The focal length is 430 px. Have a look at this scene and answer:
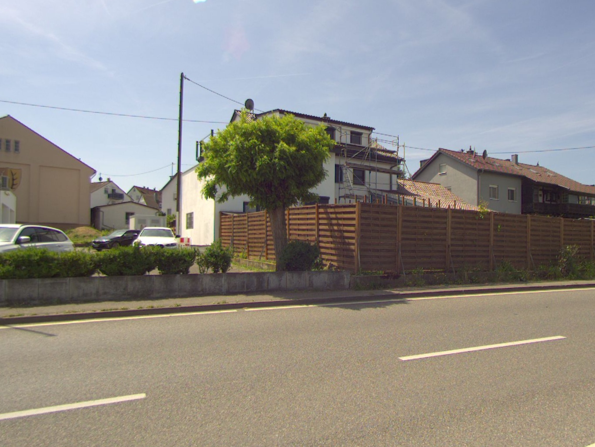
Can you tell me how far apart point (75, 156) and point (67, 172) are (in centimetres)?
187

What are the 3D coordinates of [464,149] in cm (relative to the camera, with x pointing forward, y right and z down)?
(4448, 1777, -747)

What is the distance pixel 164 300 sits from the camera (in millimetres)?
8332

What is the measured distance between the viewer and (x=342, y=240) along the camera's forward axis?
11668 millimetres

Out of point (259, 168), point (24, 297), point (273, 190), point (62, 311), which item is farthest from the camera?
point (273, 190)

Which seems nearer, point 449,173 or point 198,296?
point 198,296

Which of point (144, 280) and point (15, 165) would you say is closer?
point (144, 280)

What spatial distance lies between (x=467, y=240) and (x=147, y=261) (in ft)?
30.2

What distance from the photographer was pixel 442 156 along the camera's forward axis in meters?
42.4

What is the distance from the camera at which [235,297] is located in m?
8.74

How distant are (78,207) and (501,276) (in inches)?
1912

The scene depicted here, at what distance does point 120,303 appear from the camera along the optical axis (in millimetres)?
8167

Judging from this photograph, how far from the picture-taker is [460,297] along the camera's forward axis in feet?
32.1

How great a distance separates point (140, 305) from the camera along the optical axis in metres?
7.78

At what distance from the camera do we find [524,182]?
4134cm

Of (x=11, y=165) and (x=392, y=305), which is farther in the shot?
(x=11, y=165)

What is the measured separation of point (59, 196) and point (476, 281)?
161 feet

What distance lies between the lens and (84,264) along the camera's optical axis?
8.79m

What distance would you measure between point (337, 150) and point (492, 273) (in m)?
15.5

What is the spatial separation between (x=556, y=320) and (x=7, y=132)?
53847 millimetres

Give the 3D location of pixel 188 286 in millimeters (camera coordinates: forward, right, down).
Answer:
(9485, -2360, 1323)

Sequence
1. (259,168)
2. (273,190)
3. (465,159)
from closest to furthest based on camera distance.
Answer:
(259,168), (273,190), (465,159)

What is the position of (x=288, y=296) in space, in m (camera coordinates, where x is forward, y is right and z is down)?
(9.03, -0.17, 1.48)
